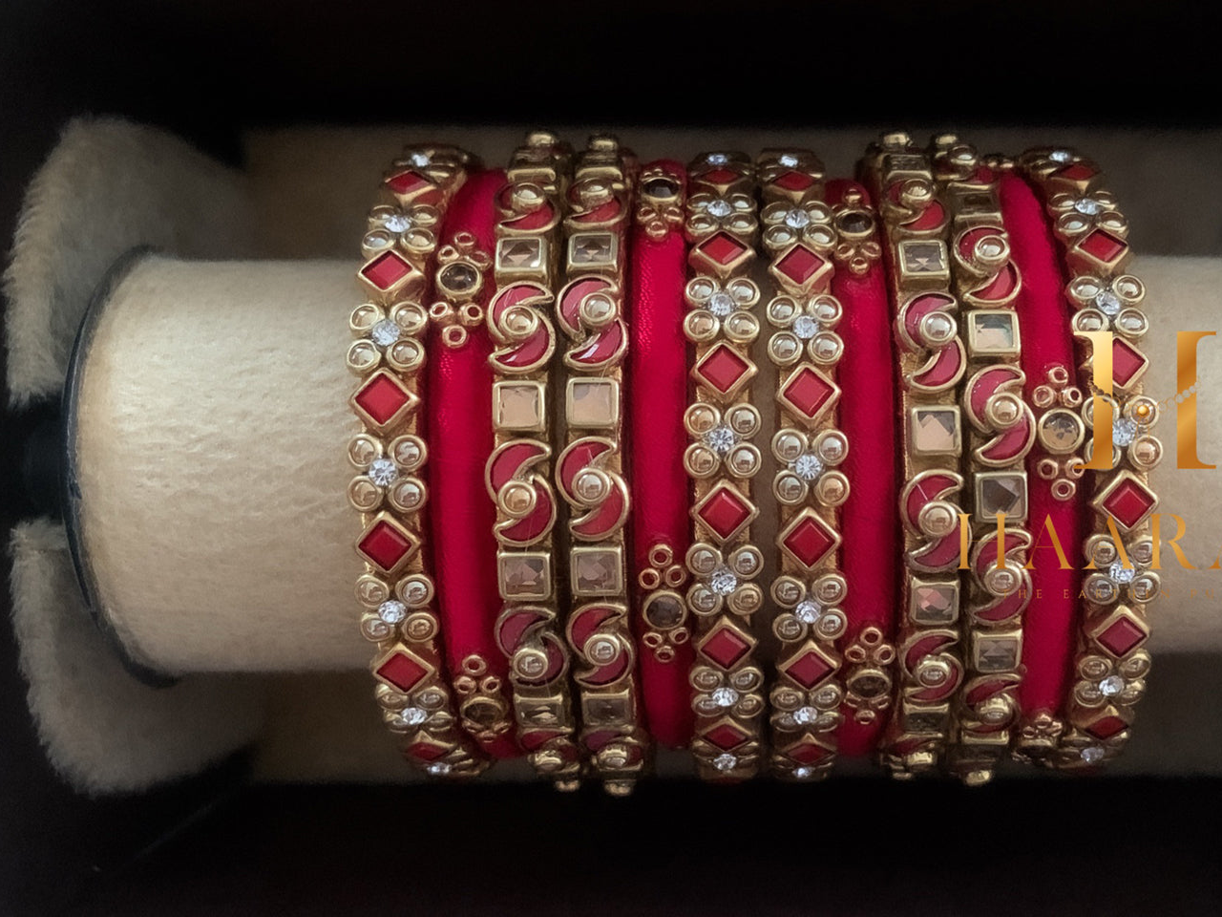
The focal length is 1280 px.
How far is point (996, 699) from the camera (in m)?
0.142
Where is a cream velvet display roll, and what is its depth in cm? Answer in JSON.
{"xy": [287, 527], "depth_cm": 14.2}
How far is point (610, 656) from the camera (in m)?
0.135
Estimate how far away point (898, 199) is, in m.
0.143
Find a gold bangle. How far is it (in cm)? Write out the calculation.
Pixel: (600, 461)
Endpoints: (591, 139), (614, 793)
Span in the image = sqrt((614 - 591)^2 + (793 - 139)^2) = 654 px
Physical span: about 6.8 cm
Distance from the camera = focal length * physical span / span in the image = 1280 * 6.8 / 654 = 13.3 cm
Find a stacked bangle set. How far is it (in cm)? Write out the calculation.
Pixel: (751, 458)
Endpoints: (352, 447), (1145, 477)
Span in the image = sqrt((1145 - 352)^2 + (477 - 447)^2) = 794 px
Physical span: about 8.4 cm
Distance from the camera = focal length * physical span / span in the image = 1280 * 8.4 / 794 = 13.5 cm
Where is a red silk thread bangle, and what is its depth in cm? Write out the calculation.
Pixel: (461, 479)
Endpoints: (461, 188), (493, 756)
Span in the image = sqrt((493 - 461)^2 + (756 - 188)^2) = 569 px
Physical span: about 6.0 cm
Distance from the camera = focal length * physical span / span in the image = 1280 * 6.0 / 569 = 13.5 cm
